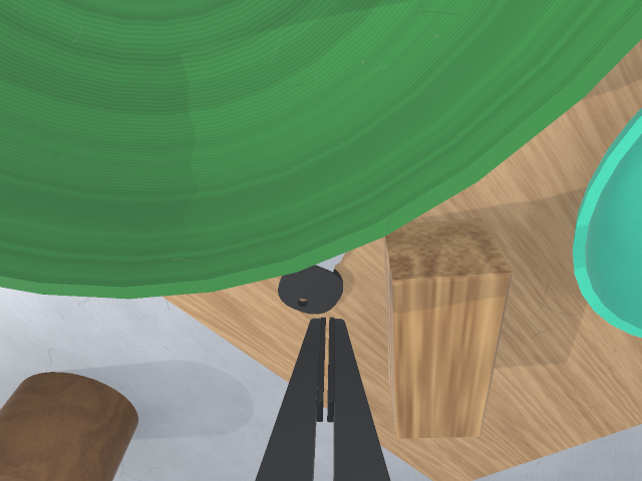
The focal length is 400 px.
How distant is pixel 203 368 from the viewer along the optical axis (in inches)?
6.92

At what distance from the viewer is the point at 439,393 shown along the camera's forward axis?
130 millimetres

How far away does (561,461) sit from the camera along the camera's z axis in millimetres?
207

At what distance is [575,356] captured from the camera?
0.526ft

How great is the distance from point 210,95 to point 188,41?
0.046 feet

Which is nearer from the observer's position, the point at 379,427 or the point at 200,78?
the point at 200,78

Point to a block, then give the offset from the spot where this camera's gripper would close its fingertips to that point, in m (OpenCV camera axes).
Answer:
[442,325], offset (0.033, 0.001, 0.005)

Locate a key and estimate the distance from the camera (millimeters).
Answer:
(313,288), 142 millimeters

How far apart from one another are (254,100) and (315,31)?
0.020 metres

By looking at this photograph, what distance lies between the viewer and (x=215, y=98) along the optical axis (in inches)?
3.62

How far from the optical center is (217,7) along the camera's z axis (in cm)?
9.1

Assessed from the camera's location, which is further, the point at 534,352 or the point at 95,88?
the point at 534,352

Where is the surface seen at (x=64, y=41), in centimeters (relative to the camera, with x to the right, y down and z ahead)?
(-6.0, -4.7, 9.2)

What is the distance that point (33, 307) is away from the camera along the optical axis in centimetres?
15.9

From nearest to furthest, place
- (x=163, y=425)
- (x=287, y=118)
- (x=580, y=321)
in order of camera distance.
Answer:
(x=287, y=118) < (x=580, y=321) < (x=163, y=425)

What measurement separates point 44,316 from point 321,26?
0.156 m

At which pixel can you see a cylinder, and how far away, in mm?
(64, 429), 164 mm

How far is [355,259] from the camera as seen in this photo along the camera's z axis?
0.137m

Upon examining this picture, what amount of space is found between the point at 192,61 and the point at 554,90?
3.02 inches

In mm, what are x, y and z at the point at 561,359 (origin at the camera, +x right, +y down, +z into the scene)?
(98, 49, 162)
